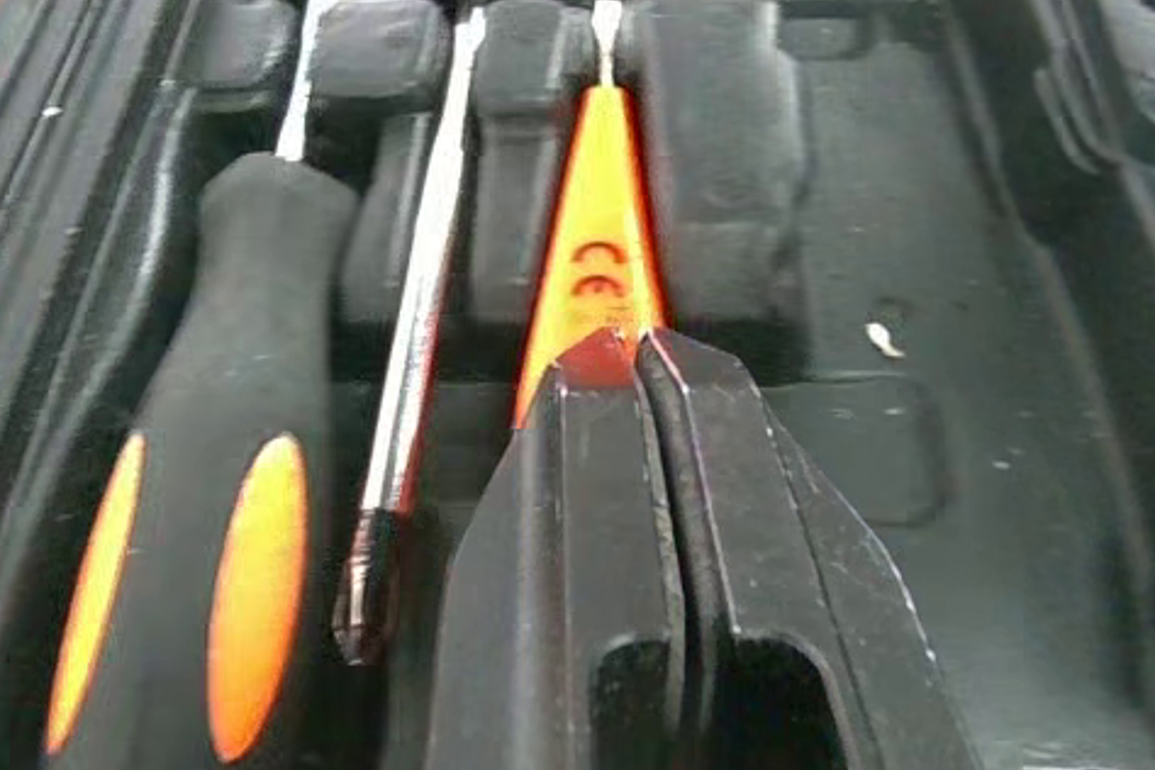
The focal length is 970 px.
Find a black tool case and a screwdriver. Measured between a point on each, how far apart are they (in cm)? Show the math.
Black tool case: at (1019, 286), depth ≈ 12.2 cm
Screwdriver: at (196, 634), depth ≈ 8.9 cm
Gap in the image plane ≈ 9.8 cm
Depth gap = 12.2 − 8.9 = 3.3 cm
Straight-line distance = √(gap in the image plane² + depth gap²) = √(9.8² + 3.3²) = 10.3 cm
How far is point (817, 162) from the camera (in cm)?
13.6
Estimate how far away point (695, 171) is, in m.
0.12
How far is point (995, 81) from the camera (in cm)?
13.5
